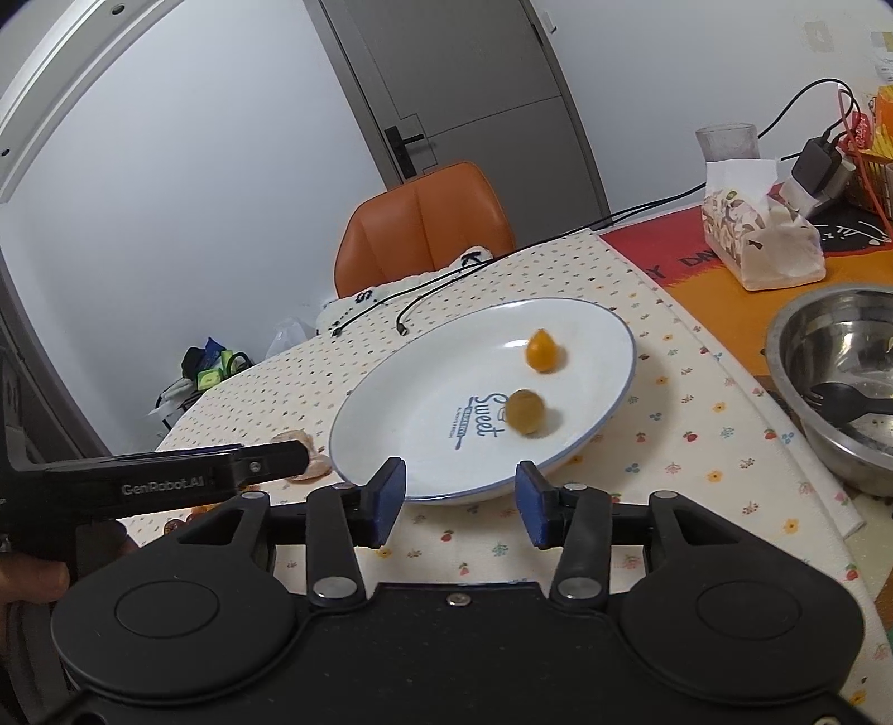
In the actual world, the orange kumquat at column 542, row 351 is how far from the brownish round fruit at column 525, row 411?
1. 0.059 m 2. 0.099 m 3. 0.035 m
1
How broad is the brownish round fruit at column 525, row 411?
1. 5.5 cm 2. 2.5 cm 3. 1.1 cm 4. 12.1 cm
2
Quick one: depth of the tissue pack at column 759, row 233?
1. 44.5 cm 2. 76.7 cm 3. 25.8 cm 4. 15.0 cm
3
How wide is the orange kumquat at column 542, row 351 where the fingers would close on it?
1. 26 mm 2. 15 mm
1
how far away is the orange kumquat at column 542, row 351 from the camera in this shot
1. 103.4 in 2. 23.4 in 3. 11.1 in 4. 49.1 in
3
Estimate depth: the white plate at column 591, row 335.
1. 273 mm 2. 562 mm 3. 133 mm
1
